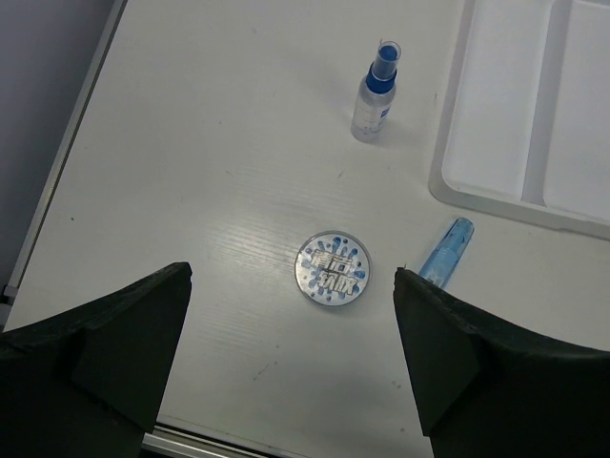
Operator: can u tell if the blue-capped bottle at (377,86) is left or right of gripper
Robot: Right
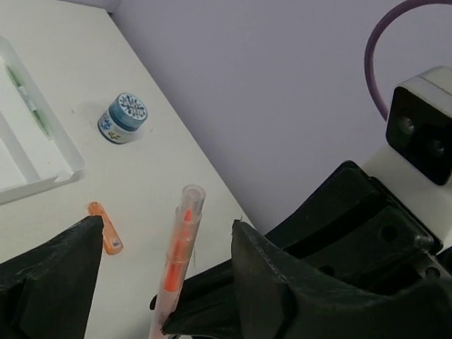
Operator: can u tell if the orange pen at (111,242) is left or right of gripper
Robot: Left
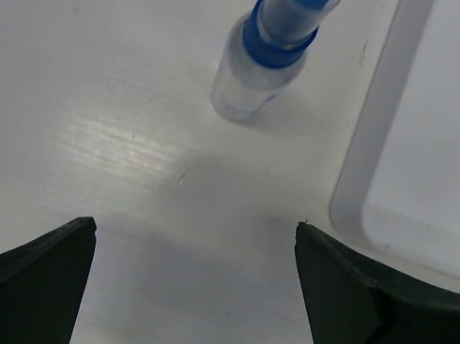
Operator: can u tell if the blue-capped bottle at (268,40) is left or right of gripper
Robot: Right
